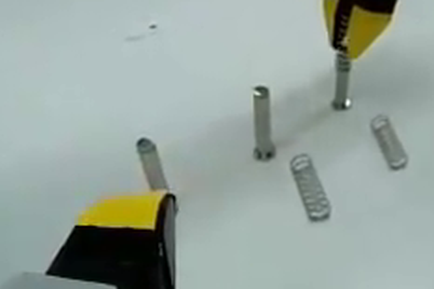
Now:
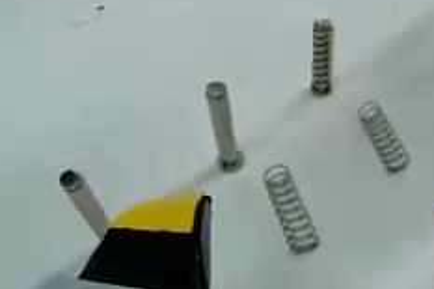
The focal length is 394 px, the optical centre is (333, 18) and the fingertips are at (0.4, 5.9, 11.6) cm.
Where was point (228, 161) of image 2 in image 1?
[263, 151]
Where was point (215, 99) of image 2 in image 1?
[259, 99]
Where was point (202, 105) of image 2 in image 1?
[247, 103]
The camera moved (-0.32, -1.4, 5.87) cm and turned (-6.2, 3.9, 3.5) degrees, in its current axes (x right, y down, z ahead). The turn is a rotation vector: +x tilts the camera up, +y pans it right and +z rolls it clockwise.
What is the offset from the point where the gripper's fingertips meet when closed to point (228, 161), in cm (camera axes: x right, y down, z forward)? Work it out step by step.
Match in image 1: (263, 151)
Lens distortion: large, but it has little effect on this depth
Corrected for the turn = (263, 151) rotated by (6.2, -3.9, -3.5) degrees = (244, 111)
Disparity in y = 111 − 161 = -50 px
Pixels from centre = 111 − 18 = 93 px
Depth = (focal length × move down − pixels from centre × move ahead) ÷ disparity = (394 × (-1.4) − 93 × 5.87) ÷ (-50) = (-551.6 − 545.91) ÷ (-50) = -1097.51 ÷ (-50) = 22.0 cm
Right of the camera ≈ -6.3 cm
Down from the camera ≈ 8.5 cm
From the fingertips = (right, down, depth) − fingertips = (-6.3, 8.5, 22.0) − (0.4, 5.9, 11.6) = (-6.7, 2.6, 10.4) cm
Is that point where the fingertips would close? no
